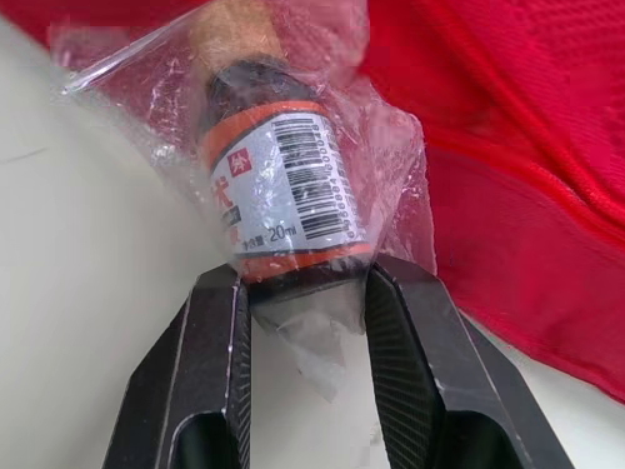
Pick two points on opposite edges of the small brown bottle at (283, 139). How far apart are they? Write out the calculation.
True size ≈ 2.4 cm
Endpoints: (205, 165), (330, 124)
Size in the image = √((330 - 205)² + (165 - 124)²) = 132 px
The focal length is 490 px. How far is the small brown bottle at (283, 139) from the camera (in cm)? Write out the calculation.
Distance = focal length × true size / size in the image = 490 × 2.4 / 132 = 8.9 cm
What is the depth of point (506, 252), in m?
0.103
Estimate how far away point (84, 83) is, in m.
0.100
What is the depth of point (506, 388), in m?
0.060
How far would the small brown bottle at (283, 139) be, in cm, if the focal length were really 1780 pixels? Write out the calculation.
Distance = focal length × true size / size in the image = 1780 × 2.4 / 132 = 32.4 cm
